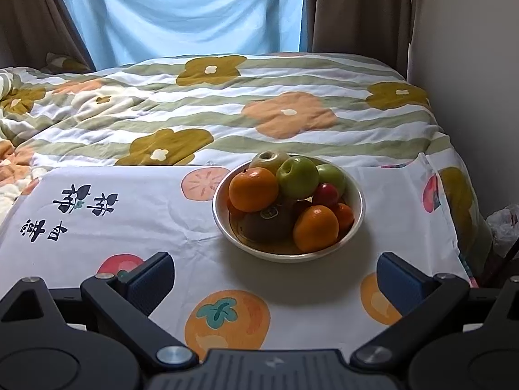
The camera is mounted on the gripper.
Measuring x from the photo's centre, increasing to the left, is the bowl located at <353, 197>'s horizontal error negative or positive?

negative

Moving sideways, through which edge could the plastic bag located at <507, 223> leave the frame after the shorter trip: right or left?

right

